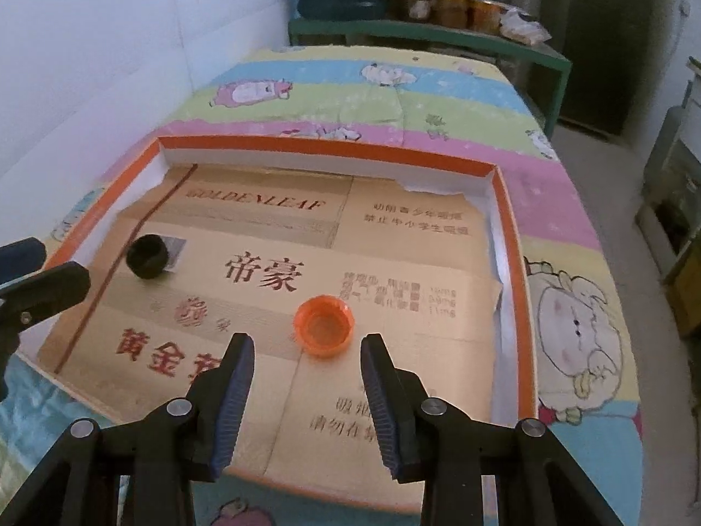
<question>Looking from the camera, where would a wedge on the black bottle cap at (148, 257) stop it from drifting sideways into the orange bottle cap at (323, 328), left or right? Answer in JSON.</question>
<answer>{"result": "right"}</answer>
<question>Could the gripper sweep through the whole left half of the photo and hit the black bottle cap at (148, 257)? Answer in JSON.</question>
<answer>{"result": "yes"}</answer>
